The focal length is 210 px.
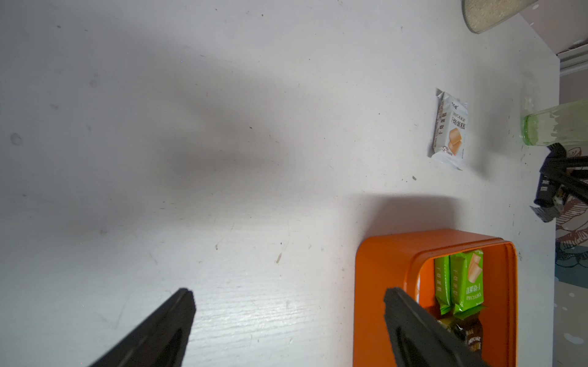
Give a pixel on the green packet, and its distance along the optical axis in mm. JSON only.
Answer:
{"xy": [466, 279], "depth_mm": 233}

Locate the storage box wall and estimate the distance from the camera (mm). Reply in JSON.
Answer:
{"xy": [382, 269], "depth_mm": 178}

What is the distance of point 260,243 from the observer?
6.45 inches

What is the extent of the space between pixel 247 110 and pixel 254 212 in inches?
2.94

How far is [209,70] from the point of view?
149 mm

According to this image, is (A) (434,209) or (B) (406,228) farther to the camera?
(A) (434,209)

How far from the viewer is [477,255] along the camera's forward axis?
0.241 m

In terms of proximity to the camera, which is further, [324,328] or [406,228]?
[406,228]

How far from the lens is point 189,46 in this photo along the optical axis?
0.143 metres

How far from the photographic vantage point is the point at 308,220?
0.600ft

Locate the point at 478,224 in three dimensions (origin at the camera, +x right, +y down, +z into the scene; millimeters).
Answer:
(284, 63, 310)

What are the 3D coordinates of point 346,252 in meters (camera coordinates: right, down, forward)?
(0.054, 0.066, 0.201)

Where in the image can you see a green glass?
(553, 124)

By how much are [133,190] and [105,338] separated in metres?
0.083

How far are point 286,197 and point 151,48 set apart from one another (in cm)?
13.4

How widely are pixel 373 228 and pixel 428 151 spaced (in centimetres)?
12.7

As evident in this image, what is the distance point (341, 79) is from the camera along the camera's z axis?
0.201 m

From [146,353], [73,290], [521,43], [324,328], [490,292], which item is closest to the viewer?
[146,353]

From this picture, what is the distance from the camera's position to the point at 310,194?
184 mm

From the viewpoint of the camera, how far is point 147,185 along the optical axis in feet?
0.431

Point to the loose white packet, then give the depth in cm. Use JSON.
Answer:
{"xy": [450, 130], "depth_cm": 25.7}
